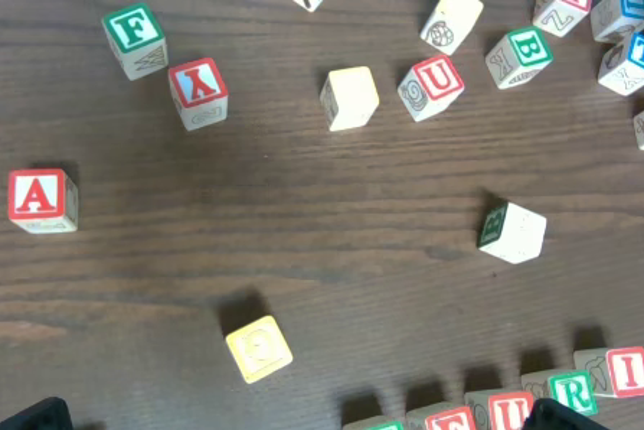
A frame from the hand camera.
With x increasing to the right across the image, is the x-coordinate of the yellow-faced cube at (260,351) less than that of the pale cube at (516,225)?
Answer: yes
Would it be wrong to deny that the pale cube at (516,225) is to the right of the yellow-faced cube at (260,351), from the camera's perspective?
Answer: yes
